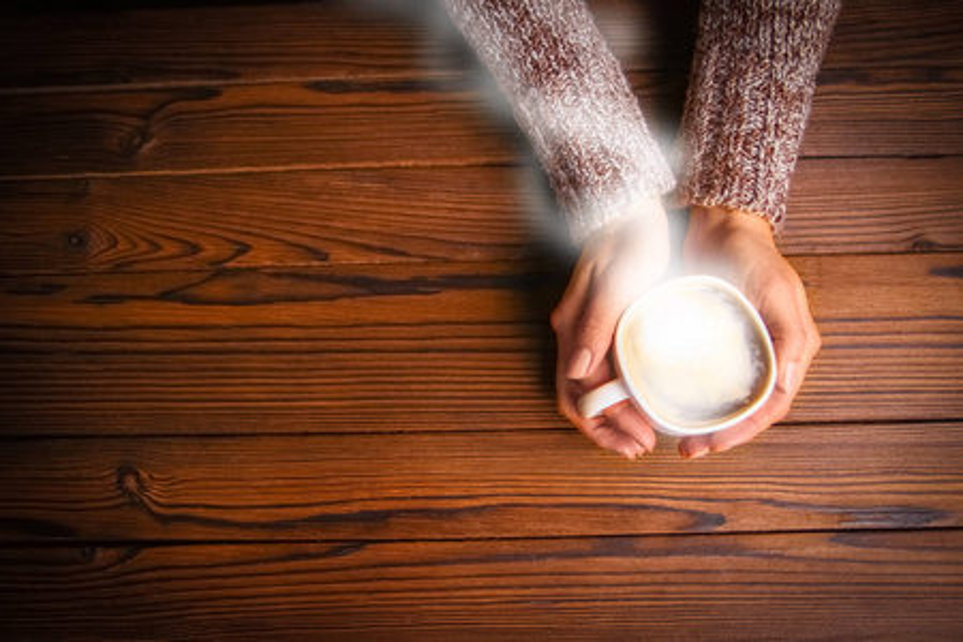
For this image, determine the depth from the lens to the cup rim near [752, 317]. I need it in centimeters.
48.5 cm.
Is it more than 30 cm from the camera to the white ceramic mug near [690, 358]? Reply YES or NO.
YES.
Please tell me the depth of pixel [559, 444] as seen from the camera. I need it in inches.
24.9 in.
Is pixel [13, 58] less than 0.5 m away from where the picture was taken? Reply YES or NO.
NO.
